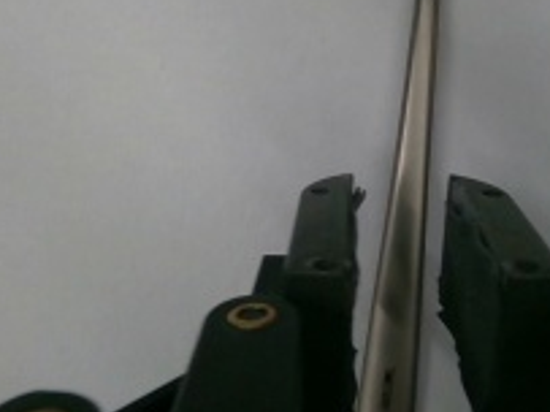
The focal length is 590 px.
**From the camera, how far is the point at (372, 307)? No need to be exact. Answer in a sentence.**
I'd estimate 5 inches.

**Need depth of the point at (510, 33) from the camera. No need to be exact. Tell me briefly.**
5 inches or so.

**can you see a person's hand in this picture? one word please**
no

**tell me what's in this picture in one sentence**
a long, shiny metal piece lies between the black fingers of a gripper, against a plain pale grey surface.

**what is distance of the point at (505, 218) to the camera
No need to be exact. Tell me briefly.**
Looks like 3 inches.

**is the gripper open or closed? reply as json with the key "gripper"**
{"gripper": "open"}

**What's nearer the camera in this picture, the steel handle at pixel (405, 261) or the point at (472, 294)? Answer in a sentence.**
That would be the point at (472, 294).

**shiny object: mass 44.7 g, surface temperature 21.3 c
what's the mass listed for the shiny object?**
44.7 g

